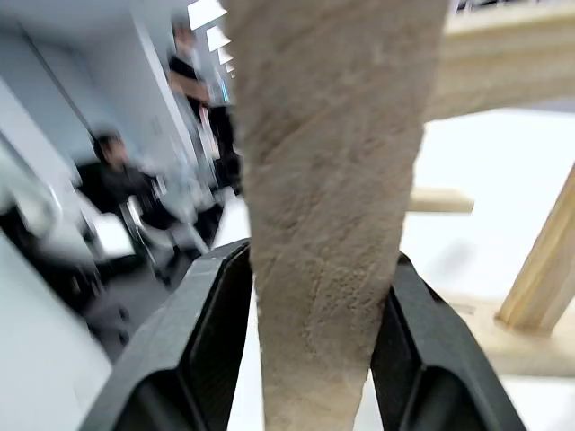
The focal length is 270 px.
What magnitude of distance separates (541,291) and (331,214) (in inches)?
4.90

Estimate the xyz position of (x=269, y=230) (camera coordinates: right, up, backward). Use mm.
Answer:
(-6, 0, -60)

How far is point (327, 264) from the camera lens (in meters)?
0.062

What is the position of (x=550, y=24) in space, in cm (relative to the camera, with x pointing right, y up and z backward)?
(6.5, 5.3, -6.7)

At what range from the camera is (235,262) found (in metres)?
0.074

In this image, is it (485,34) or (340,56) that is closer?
(340,56)

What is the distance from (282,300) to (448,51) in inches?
3.01

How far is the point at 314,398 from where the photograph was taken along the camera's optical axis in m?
0.083

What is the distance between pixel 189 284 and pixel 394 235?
50 millimetres

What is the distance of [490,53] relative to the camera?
7.1 cm

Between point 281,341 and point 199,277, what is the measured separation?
2.8 cm

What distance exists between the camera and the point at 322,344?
0.072 m

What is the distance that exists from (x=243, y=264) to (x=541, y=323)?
0.143 meters

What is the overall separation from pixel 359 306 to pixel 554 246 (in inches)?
4.19

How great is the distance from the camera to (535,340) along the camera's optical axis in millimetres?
127

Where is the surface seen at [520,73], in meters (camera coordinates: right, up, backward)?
(0.060, 0.042, -0.073)

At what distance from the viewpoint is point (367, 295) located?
0.064m

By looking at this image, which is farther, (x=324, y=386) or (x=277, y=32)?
(x=324, y=386)

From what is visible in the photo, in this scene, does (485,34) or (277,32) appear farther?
(485,34)

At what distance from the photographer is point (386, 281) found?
0.063 metres

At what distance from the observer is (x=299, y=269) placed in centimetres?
6.3
